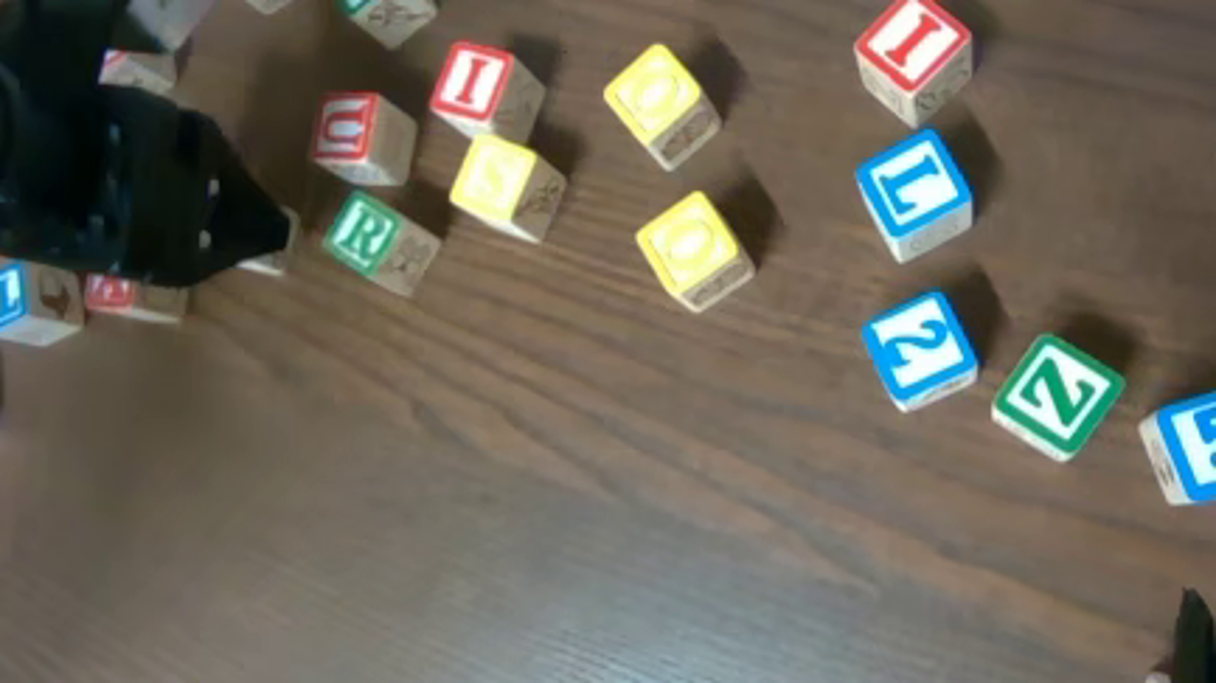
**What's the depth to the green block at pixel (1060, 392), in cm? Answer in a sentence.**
The distance between the lens and the green block at pixel (1060, 392) is 29 centimetres.

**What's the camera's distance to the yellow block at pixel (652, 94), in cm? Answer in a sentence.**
The camera is separated from the yellow block at pixel (652, 94) by 34 centimetres.

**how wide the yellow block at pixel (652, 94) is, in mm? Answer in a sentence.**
The yellow block at pixel (652, 94) has a width of 30 millimetres.

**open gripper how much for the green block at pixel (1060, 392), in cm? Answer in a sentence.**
The green block at pixel (1060, 392) has a width of 3 centimetres.

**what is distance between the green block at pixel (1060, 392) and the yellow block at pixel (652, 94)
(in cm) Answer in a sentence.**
The Euclidean distance from the green block at pixel (1060, 392) to the yellow block at pixel (652, 94) measures 18 centimetres.

